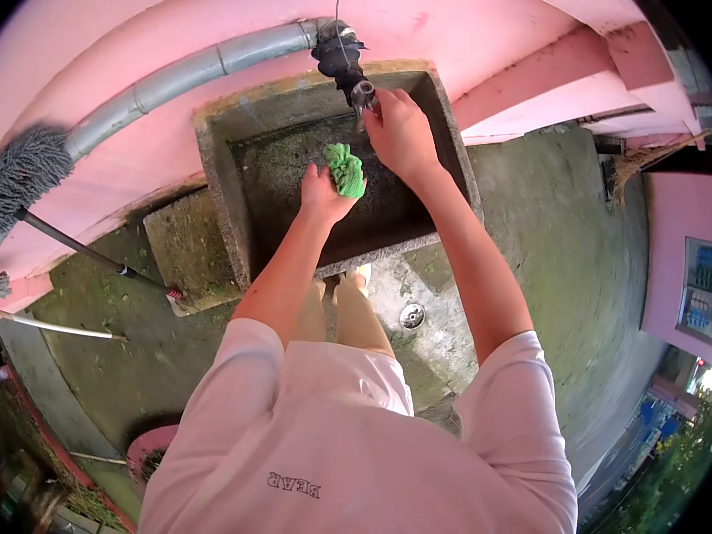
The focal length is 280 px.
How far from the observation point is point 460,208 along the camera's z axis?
268mm

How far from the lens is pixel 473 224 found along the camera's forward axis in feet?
0.882

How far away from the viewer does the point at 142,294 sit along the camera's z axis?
1.161m

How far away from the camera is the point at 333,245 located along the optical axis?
691 millimetres

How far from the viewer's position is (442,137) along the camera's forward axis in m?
0.628

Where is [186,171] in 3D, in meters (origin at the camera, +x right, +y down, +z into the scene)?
(-0.620, -0.363, 0.829)

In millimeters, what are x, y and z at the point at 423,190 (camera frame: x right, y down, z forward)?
(70, -79, 269)

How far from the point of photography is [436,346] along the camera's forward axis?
5.142ft

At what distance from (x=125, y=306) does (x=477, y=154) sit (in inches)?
87.03

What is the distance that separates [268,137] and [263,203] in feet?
0.670

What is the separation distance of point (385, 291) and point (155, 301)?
1268mm

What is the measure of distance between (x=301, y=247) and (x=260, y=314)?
114 millimetres

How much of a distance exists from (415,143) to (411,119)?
0.030 m

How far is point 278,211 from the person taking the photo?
76.2 centimetres

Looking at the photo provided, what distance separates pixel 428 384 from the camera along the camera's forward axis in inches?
66.21

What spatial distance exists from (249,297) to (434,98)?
624mm

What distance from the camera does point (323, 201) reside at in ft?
1.368

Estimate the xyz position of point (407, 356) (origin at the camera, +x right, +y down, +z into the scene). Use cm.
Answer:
(32.0, 54.3, 159.7)
